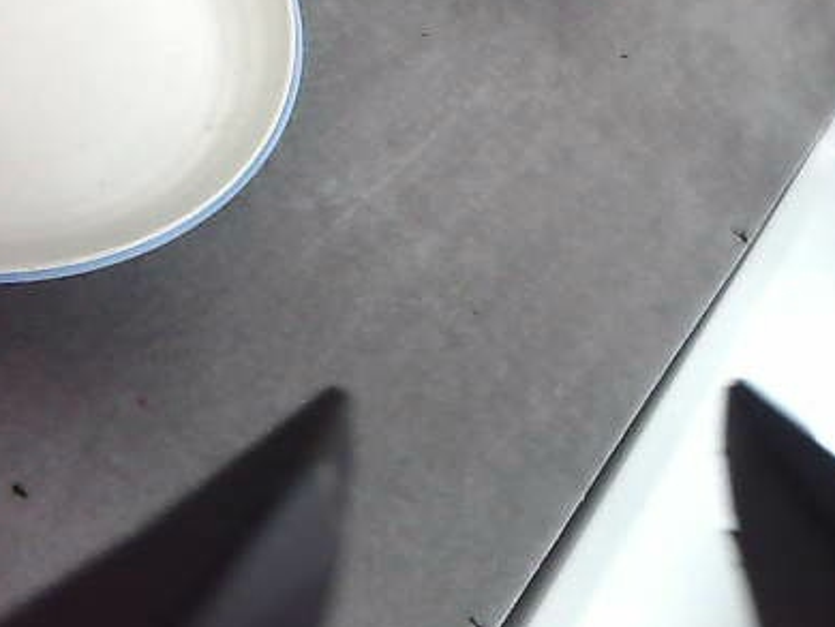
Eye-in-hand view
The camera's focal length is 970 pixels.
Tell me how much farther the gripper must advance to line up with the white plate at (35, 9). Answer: About 20cm, forward only.
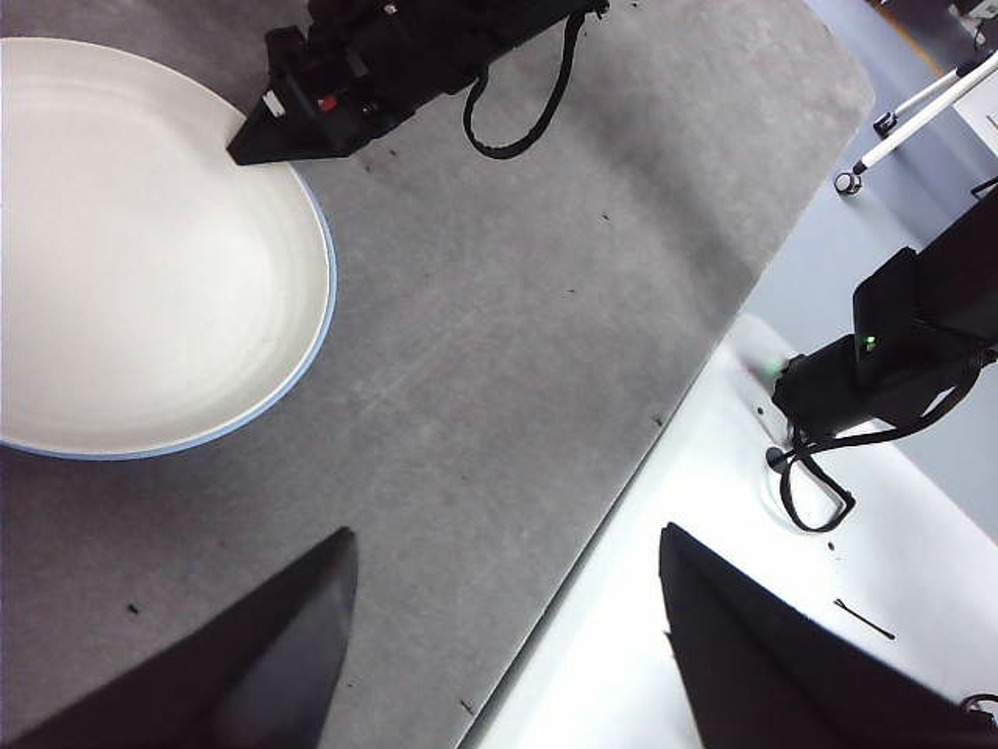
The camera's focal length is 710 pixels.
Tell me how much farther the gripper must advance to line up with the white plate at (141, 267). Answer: About 22cm, forward only.
